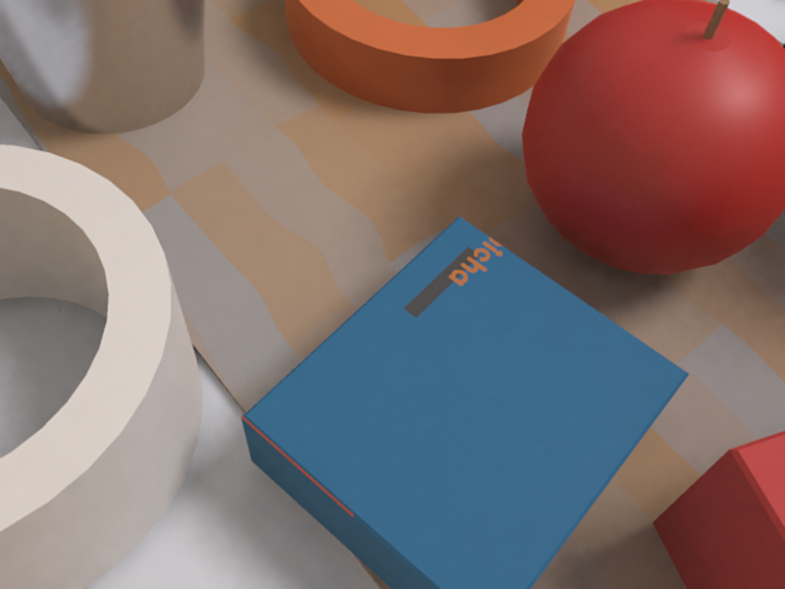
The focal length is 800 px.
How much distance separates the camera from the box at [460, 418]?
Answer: 18.3 cm
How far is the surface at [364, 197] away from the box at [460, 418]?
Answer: 9.6 cm
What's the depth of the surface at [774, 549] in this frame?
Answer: 15.4 cm
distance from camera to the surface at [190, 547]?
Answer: 19.3 cm
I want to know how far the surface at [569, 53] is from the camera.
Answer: 21.1 cm
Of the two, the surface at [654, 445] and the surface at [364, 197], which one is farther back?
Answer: the surface at [364, 197]
